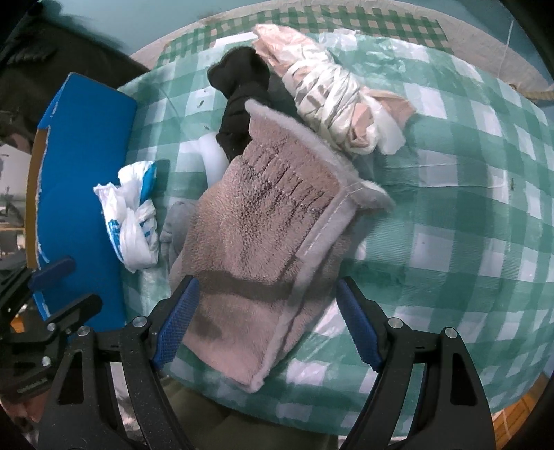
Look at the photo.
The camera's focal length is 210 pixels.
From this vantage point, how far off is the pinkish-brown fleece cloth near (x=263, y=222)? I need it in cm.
9.5 centimeters

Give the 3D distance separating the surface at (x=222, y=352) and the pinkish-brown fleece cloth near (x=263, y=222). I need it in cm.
11.1 centimeters

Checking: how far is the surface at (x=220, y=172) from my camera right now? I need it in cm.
15.6 centimeters

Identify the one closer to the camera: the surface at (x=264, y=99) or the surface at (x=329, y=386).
the surface at (x=264, y=99)

